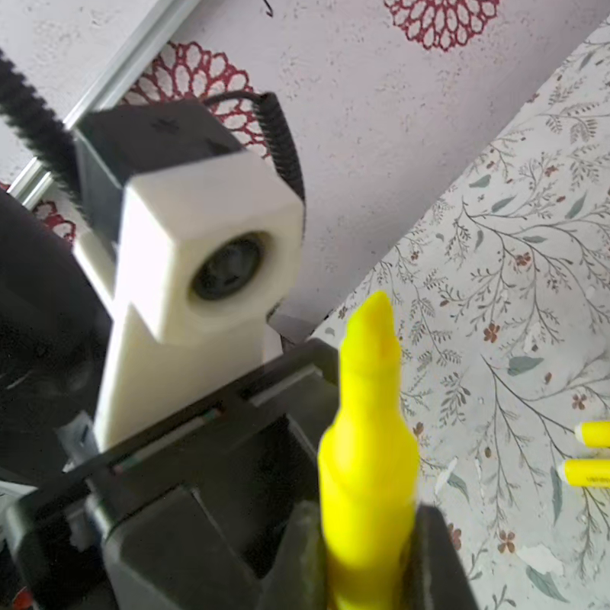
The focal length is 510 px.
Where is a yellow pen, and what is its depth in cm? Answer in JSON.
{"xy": [367, 449], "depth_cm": 7.5}
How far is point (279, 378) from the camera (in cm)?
16.0
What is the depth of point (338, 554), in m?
0.082
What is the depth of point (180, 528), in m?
0.114
